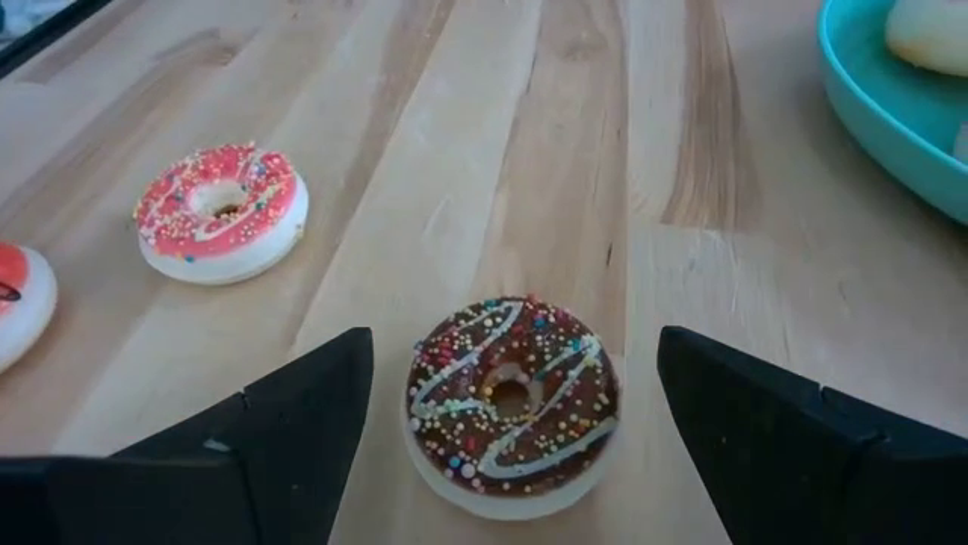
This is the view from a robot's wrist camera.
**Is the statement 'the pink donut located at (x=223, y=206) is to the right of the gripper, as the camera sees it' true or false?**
false

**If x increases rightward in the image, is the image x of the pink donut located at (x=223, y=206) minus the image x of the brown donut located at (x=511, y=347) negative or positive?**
negative

